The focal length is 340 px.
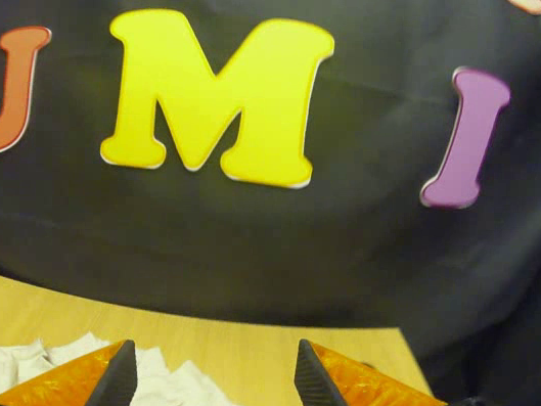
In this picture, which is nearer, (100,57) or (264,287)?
(100,57)

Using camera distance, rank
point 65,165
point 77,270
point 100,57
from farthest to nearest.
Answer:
1. point 77,270
2. point 65,165
3. point 100,57

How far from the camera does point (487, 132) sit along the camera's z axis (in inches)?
18.07

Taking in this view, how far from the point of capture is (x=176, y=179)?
0.48 meters

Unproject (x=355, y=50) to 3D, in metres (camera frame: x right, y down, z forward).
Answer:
(0.130, -0.247, 0.421)

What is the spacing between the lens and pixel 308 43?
0.41 metres

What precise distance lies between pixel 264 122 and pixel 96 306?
544 mm

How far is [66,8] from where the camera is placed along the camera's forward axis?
37.3 cm

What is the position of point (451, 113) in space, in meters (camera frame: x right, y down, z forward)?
(0.299, -0.164, 0.461)

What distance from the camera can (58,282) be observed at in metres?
0.56

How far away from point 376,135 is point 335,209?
0.466 ft

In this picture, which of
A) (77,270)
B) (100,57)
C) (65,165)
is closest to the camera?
(100,57)

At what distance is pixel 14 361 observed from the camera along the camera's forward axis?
1.347 feet

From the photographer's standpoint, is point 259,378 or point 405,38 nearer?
point 405,38

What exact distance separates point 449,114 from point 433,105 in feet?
0.12

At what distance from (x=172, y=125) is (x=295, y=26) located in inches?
9.59

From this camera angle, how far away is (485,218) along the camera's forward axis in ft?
1.73

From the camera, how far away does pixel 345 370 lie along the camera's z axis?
0.361 feet

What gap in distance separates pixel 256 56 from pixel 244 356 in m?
0.63

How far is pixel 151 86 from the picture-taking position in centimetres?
42.8

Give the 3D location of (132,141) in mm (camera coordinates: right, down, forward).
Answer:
(-205, -107, 458)

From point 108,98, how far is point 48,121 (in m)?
0.12
